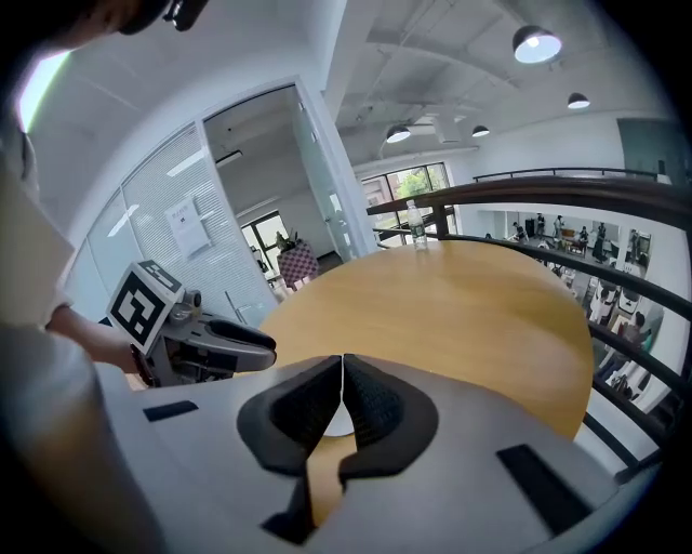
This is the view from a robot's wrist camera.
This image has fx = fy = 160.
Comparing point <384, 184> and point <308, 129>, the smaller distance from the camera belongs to point <308, 129>.
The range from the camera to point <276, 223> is 3.93 m.
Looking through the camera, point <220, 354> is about 0.13 m away.
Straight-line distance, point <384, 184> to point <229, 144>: 4.19 m.
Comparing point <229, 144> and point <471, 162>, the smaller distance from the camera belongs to point <229, 144>.
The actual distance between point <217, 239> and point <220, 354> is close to 1.44 m.
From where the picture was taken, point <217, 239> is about 1.15 m away.
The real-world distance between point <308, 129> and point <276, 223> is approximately 3.10 m.
